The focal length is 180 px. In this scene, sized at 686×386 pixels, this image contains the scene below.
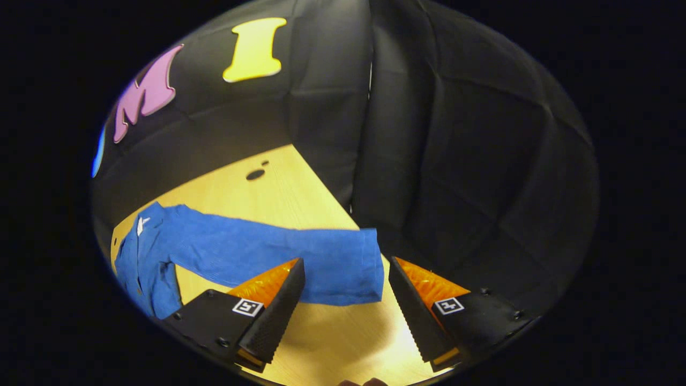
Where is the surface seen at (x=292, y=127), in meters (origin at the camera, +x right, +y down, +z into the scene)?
(-0.176, -0.270, 0.530)

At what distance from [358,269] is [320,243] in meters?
0.07

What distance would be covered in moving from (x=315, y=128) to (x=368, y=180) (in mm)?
349

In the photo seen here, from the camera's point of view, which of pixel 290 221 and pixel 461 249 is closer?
pixel 290 221

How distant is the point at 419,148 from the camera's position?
1.749 ft

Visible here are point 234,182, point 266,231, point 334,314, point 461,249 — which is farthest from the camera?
point 461,249

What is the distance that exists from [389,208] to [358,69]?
67.5cm

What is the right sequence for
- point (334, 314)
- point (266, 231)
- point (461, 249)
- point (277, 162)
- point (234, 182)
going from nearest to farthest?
point (334, 314), point (266, 231), point (234, 182), point (277, 162), point (461, 249)

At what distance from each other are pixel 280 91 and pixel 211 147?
299 millimetres

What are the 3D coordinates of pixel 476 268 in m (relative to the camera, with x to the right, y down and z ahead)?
(0.542, 0.330, 0.491)

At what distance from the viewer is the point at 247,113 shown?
410mm

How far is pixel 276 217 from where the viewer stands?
0.29 metres

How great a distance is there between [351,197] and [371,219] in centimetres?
16.7

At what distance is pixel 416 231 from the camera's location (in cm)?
69.6

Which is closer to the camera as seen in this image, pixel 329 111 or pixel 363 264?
pixel 363 264

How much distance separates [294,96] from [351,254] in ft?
1.75

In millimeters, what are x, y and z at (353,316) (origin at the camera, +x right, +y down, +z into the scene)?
(10, 149, 147)

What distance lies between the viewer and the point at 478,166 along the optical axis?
376 mm

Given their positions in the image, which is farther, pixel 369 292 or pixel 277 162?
pixel 277 162

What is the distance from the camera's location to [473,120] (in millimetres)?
322

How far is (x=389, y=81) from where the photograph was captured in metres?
0.45

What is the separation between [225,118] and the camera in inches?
14.96

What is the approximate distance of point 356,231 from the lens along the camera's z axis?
0.24 m
